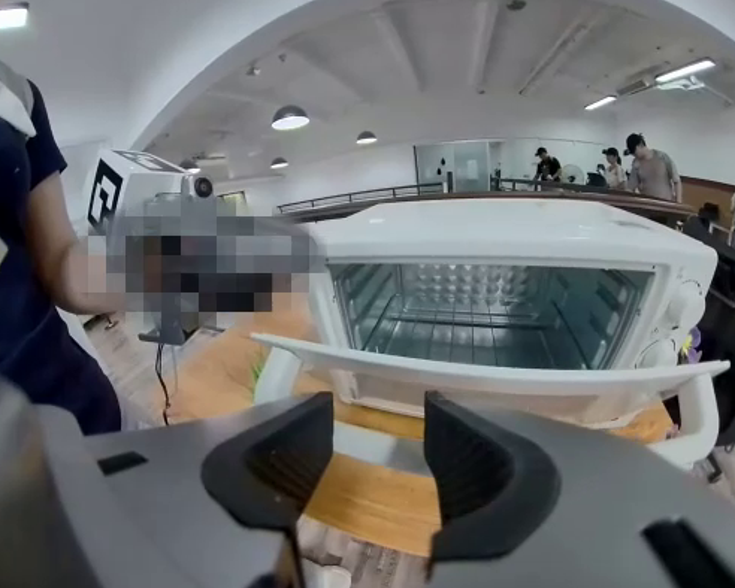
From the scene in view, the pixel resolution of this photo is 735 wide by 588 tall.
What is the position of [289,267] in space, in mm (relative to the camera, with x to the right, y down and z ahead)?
(-51, -17, 141)

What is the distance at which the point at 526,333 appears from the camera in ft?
1.24

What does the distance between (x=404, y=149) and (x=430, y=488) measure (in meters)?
5.89

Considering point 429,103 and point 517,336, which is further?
point 429,103

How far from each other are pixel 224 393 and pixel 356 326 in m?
0.33

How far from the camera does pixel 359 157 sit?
5.14 metres

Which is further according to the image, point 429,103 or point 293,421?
point 429,103

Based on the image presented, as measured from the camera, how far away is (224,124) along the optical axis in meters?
3.62

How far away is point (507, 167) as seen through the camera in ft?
14.09

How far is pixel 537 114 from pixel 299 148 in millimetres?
5815

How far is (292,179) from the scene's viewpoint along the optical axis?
230.84 inches

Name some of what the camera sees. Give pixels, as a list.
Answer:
- lowered door (492, 379)

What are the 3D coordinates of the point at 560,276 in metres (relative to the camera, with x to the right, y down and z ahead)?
(0.325, -0.026, 0.306)

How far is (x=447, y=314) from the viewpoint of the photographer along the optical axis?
46.1 centimetres

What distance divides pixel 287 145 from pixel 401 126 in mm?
3023

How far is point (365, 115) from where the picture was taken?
4477 millimetres

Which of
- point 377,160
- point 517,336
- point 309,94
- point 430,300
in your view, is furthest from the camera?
point 377,160

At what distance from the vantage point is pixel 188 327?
0.16 metres
